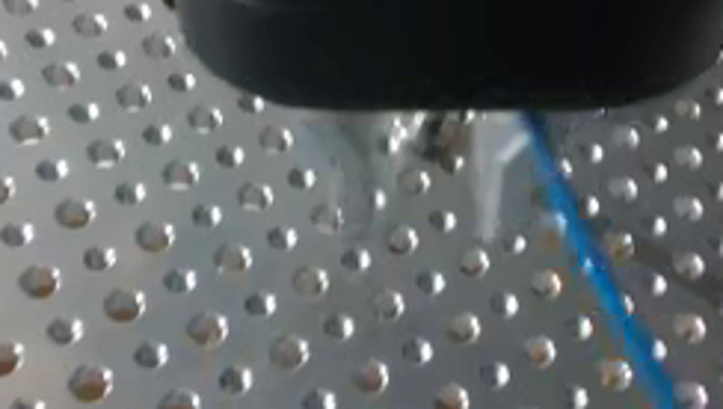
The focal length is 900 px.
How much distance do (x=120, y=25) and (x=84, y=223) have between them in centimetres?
6.6

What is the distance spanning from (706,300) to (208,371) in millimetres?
136

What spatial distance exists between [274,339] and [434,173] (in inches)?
2.71

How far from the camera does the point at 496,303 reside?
9.20 inches

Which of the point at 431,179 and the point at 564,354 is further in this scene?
the point at 431,179

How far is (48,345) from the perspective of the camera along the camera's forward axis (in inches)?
8.06

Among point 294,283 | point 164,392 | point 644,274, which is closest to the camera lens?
point 164,392

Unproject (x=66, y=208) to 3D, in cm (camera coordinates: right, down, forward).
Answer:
(-7.3, 0.1, 22.4)

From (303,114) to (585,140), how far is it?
0.09m

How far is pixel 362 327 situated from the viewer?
0.22m

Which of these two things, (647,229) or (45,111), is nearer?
(45,111)

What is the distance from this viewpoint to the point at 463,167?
25.5cm

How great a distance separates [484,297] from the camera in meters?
0.23

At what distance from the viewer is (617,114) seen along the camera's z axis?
0.28m

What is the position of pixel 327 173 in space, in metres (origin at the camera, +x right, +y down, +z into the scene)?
(-0.009, -0.009, 0.245)

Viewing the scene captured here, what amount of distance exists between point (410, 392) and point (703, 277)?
0.309ft

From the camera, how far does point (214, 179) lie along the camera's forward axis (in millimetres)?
237

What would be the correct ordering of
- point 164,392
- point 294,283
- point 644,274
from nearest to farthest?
point 164,392
point 294,283
point 644,274

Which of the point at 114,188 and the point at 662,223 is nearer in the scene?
the point at 114,188

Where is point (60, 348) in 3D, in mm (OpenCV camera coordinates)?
(-68, 32, 205)

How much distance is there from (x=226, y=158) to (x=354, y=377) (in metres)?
0.07

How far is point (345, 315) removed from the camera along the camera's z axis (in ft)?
0.73

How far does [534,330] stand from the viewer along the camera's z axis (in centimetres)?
23.3
